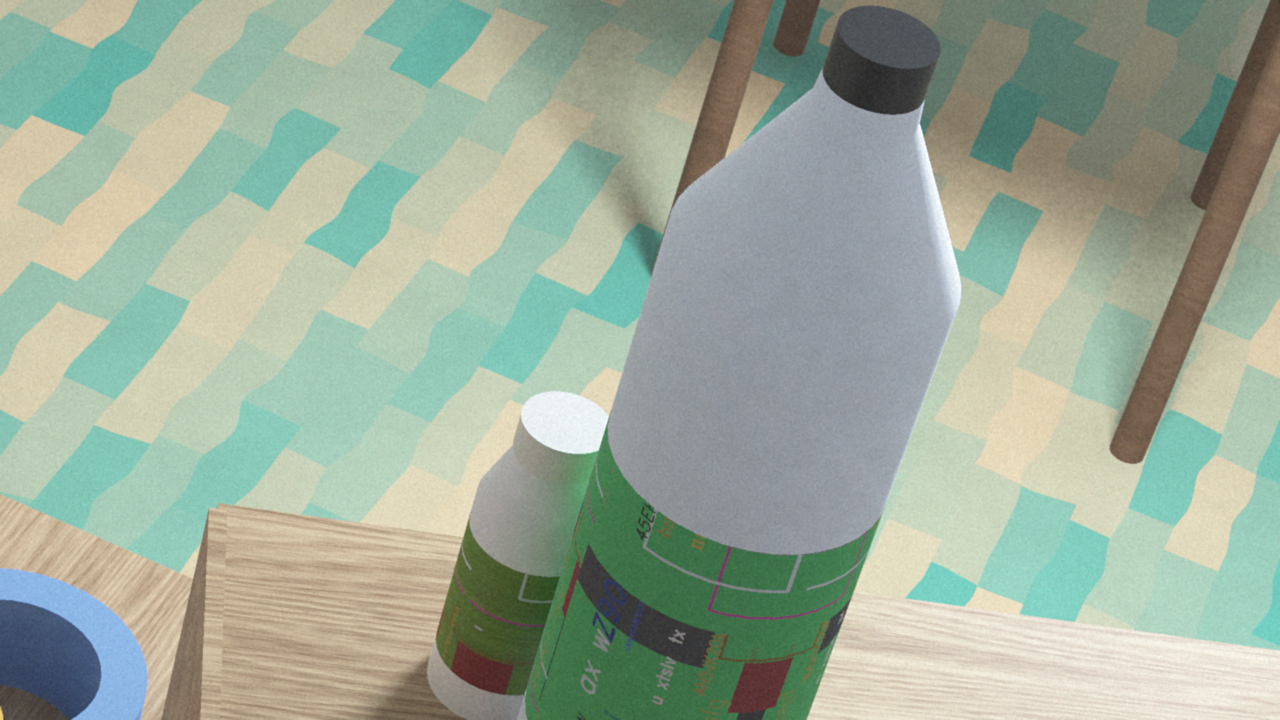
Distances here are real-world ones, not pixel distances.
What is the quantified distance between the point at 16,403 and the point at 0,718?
1304 millimetres

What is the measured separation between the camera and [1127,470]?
2.971m

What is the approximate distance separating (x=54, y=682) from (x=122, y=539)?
105.1cm

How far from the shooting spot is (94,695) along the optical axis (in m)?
1.569

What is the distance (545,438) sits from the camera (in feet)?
3.998

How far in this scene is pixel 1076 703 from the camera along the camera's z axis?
1359mm

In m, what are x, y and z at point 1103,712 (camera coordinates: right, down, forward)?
(0.163, 0.124, 1.359)

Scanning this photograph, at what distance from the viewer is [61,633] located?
1.580 m

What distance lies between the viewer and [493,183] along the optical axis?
120.68 inches

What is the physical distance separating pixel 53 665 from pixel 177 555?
3.455 ft

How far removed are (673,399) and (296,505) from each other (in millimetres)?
1612

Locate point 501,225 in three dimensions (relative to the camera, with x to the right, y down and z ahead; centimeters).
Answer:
(-10.8, -10.5, 302.4)

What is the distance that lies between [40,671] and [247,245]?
134.9 cm

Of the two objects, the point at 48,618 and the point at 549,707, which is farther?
the point at 48,618

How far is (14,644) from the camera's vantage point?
1591 mm

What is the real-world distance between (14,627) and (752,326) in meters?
0.584

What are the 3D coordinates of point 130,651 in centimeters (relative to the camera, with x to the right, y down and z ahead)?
(-20.7, 11.8, 156.9)

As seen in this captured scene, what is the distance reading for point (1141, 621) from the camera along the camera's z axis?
283.3 cm

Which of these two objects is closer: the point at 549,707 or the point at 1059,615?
the point at 549,707

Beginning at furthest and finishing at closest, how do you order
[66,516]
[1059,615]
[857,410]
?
[1059,615] → [66,516] → [857,410]

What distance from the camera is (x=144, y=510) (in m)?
2.669

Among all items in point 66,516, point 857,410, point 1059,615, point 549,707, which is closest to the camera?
point 857,410
